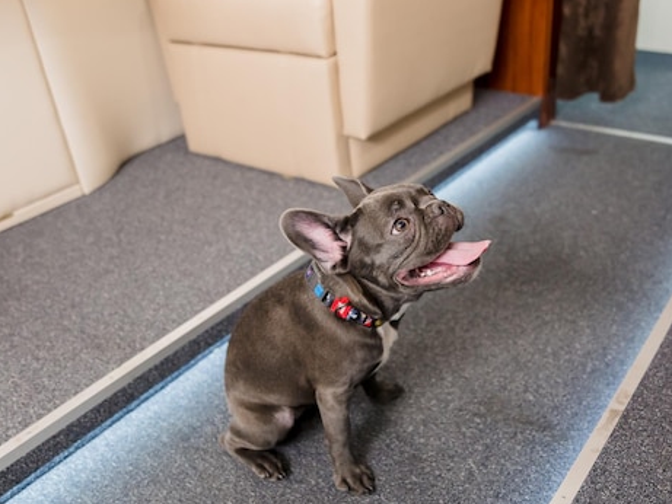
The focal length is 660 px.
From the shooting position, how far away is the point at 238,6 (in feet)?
6.08

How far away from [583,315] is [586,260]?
0.25 m

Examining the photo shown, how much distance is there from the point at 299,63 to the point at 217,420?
99 centimetres

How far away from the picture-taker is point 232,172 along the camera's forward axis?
216 centimetres

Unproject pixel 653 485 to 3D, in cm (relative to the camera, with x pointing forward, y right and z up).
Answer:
(103, 51, -38)

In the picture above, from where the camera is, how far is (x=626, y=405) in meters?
1.18

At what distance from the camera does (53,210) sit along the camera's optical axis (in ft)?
6.72

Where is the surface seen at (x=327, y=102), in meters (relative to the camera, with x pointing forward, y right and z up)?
(1.84, -0.02, 0.41)

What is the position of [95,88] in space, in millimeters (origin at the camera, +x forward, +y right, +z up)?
(2099, -736, 503)

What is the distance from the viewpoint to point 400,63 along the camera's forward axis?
72.9 inches

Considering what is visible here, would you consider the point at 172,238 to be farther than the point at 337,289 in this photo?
Yes

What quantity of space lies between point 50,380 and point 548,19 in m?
1.94

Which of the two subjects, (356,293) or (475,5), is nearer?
(356,293)

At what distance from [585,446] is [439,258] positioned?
1.46 feet

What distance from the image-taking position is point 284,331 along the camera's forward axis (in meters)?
1.09

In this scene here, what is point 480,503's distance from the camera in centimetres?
111

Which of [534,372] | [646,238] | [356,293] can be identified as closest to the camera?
[356,293]

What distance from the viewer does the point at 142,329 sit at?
148 centimetres

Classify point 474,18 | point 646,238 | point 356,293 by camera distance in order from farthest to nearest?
point 474,18, point 646,238, point 356,293

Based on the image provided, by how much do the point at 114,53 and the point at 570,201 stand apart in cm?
151

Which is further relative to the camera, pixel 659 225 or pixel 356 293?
pixel 659 225

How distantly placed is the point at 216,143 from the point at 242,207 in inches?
14.9

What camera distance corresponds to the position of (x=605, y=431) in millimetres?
1132
